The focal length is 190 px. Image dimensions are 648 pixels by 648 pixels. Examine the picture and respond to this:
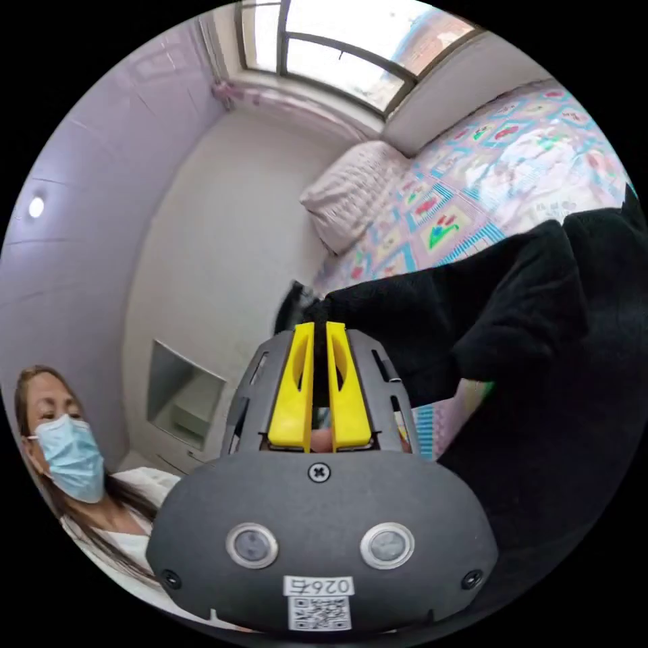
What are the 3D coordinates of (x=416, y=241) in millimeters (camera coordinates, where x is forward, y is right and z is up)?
(656, 364, 347)

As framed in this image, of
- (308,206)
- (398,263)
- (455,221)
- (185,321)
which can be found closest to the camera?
(455,221)

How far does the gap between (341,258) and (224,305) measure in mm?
1522

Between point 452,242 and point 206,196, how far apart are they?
2545mm

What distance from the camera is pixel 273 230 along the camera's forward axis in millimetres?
1922

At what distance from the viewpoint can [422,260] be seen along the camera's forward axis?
1.883 feet

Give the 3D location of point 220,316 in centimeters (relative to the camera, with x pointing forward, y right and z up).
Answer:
(222.5, -133.7, 16.6)

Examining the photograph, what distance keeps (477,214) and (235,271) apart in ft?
7.459

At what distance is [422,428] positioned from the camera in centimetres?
30.8

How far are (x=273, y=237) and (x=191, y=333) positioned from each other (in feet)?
5.567

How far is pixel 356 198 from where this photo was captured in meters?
1.420

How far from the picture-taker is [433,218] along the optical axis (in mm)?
608

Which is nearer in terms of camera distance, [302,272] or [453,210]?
[453,210]

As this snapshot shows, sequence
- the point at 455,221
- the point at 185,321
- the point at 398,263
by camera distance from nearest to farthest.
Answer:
the point at 455,221 < the point at 398,263 < the point at 185,321

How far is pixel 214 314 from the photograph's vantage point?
2205mm

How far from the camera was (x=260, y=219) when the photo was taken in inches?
73.18

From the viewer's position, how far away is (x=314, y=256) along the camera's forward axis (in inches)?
81.20

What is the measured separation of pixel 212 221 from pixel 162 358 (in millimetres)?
2189

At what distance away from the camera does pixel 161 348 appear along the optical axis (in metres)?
2.274

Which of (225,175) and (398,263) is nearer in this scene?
(398,263)

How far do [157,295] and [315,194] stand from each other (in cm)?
240.0

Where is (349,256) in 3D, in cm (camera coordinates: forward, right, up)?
(155.9, 21.1, 62.7)
